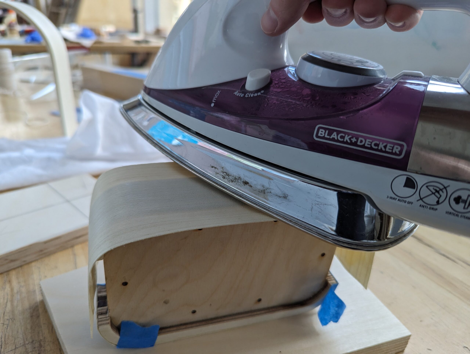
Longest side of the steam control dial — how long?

It's 0.059 m long.

